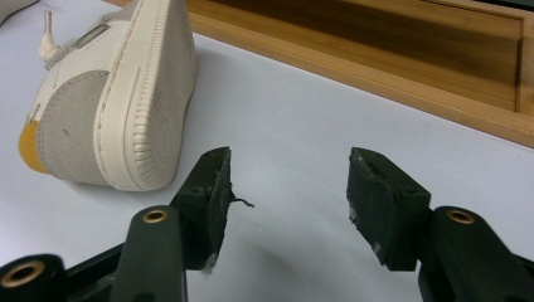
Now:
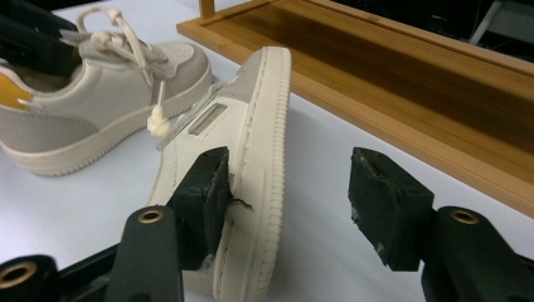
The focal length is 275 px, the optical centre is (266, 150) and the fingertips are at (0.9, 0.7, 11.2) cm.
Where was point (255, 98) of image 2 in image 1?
[135, 15]
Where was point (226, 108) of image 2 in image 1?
[109, 28]
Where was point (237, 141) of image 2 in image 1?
[116, 49]
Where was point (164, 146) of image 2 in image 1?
[51, 66]
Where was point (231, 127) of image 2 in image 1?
[111, 40]
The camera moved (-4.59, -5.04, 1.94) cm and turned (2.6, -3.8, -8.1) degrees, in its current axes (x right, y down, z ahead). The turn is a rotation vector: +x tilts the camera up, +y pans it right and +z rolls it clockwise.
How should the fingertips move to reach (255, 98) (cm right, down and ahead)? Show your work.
Same point in image 1: (135, 15)
Lens distortion: small
With the camera's turn undone = (135, 15) rotated by (-2.6, 3.8, 8.1) degrees = (177, 18)
Parallax in y = 18 - 98 = -80 px
Pixels from centre = 18 - 150 = -132 px
Depth = (focal length * move down - pixels from centre * move ahead) / parallax = (275 * (-5.04) - (-132) * 1.94) / (-80) = (-1386 - (-256.08)) / (-80) = -1129.92 / (-80) = 14.1 cm
Right of the camera = (x - centre x) * depth / focal length = (255 - 266) * 14.1 / 275 = -0.6 cm
Down from the camera = (y - centre y) * depth / focal length = (98 - 150) * 14.1 / 275 = -2.7 cm
Offset = (right, down, depth) - fingertips = (-0.6, -2.7, 14.1) - (0.9, 0.7, 11.2) = (-1.5, -3.4, 2.9) cm
Is that point where the fingertips would close? no
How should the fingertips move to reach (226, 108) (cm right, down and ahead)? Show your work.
Same point in image 1: (109, 28)
Lens distortion: small
With the camera's turn undone = (109, 28) rotated by (-2.6, 3.8, 8.1) degrees = (152, 28)
Parallax in y = 28 - 108 = -80 px
Pixels from centre = 28 - 150 = -122 px
Depth = (focal length * move down - pixels from centre * move ahead) / parallax = (275 * (-5.04) - (-122) * 1.94) / (-80) = (-1386 - (-236.68)) / (-80) = -1149.32 / (-80) = 14.4 cm
Right of the camera = (x - centre x) * depth / focal length = (226 - 266) * 14.4 / 275 = -2.1 cm
Down from the camera = (y - centre y) * depth / focal length = (108 - 150) * 14.4 / 275 = -2.2 cm
Offset = (right, down, depth) - fingertips = (-2.1, -2.2, 14.4) - (0.9, 0.7, 11.2) = (-3.0, -2.9, 3.2) cm
Is that point where the fingertips would close? no
